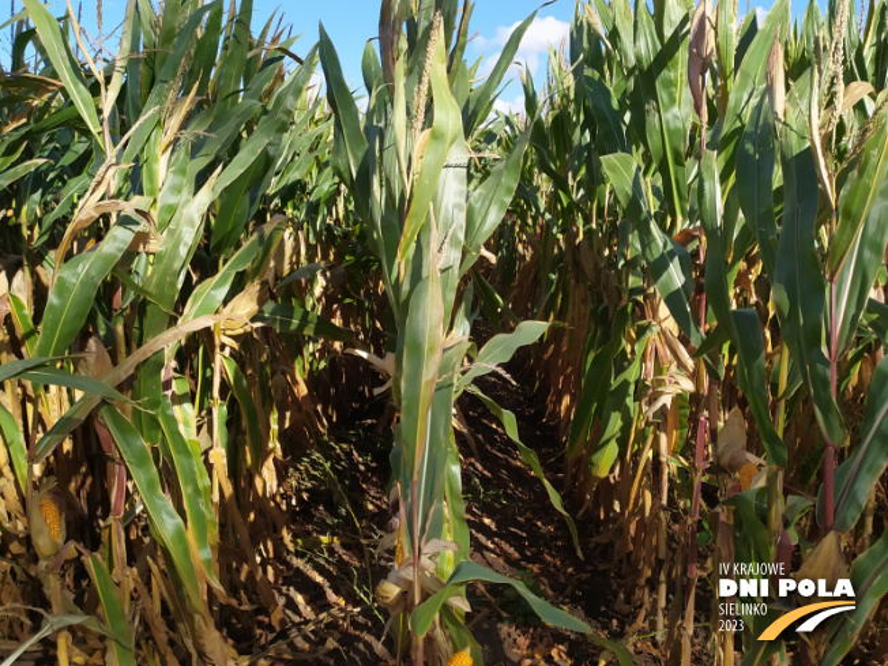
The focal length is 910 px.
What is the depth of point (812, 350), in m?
1.929
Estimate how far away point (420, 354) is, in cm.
201.9
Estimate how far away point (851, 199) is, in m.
1.852
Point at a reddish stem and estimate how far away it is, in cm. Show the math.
Location: (831, 444)
Edges: (828, 531), (834, 278)
Span in pixels = √((834 - 828)² + (531 - 278)²) = 253 px
Actual span ≈ 54.1 cm
Depth = focal length · actual span / span in pixels = 910 · 54.1 / 253 = 194.6 cm
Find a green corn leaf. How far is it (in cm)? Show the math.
Location: (804, 281)
Edges: (787, 125), (834, 444)
Span in pixels = √((834 - 787)² + (444 - 125)²) = 322 px
Actual span ≈ 67.9 cm
Depth = focal length · actual span / span in pixels = 910 · 67.9 / 322 = 191.9 cm
